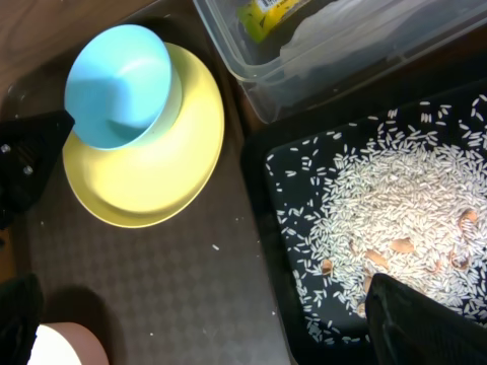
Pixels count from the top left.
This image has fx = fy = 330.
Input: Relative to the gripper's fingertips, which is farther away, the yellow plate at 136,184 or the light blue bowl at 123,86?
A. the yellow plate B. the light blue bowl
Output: B
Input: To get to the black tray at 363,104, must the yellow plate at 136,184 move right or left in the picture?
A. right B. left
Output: A
